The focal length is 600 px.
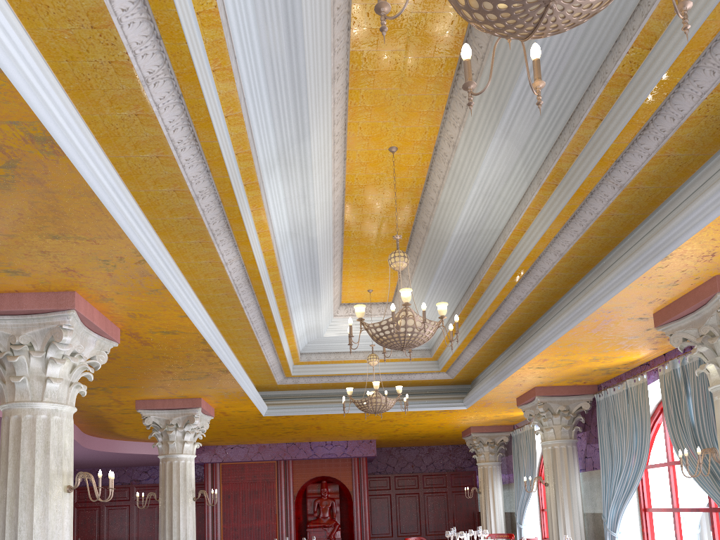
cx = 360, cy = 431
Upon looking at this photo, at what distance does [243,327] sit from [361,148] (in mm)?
2843

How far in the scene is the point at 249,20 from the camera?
12.2ft

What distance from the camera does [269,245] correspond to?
6227mm

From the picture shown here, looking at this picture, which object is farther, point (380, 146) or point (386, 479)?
point (386, 479)

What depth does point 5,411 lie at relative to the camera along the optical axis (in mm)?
5127

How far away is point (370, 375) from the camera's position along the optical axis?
11.5 meters

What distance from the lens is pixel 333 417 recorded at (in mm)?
12282

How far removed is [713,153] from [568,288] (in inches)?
105

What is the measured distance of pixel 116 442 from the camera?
47.1ft

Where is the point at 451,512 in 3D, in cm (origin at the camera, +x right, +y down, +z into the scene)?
(284, 248, 1862)

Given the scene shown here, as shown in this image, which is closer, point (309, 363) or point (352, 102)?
point (352, 102)

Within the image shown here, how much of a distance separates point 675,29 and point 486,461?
11838 mm

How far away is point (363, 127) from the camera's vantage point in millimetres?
5700

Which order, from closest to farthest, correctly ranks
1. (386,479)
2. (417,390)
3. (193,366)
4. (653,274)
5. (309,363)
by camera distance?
(653,274), (193,366), (309,363), (417,390), (386,479)

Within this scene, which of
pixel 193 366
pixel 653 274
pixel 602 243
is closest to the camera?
pixel 653 274

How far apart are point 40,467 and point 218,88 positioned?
3.29m

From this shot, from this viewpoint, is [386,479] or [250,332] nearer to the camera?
[250,332]

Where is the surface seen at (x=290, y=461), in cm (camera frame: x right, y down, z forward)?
(-192, 82, 1668)

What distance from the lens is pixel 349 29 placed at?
4513 mm

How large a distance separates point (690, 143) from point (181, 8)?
342 cm

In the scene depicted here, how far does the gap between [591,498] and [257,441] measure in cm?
872

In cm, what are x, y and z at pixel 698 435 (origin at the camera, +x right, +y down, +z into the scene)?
(401, 4, 713)

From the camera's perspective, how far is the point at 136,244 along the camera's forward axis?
419 cm
